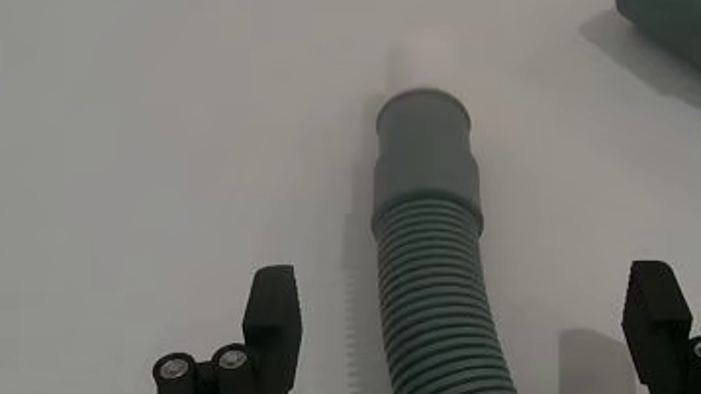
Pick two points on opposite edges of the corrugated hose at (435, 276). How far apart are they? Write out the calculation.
True span ≈ 2.0 cm
Edges: (379, 289), (483, 266)
Apparent span = √((483 − 379)² + (289 − 266)²) = 107 px
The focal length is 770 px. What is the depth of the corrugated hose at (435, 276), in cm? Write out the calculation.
Depth = focal length × true span / apparent span = 770 × 2.0 / 107 = 14.4 cm
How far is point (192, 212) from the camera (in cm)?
20.3
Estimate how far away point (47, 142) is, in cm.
23.4
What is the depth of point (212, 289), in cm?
18.8
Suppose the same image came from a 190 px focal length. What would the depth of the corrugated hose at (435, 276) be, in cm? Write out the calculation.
Depth = focal length × true span / apparent span = 190 × 2.0 / 107 = 3.6 cm
